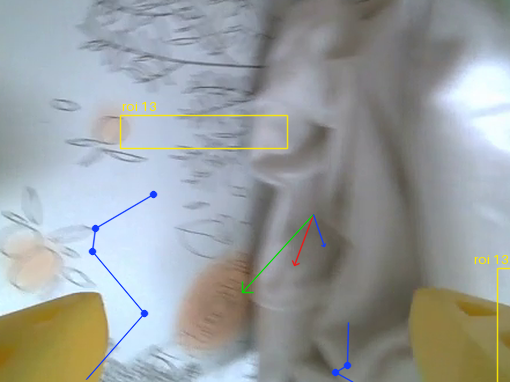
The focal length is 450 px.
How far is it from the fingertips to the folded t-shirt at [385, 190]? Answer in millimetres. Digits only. 79
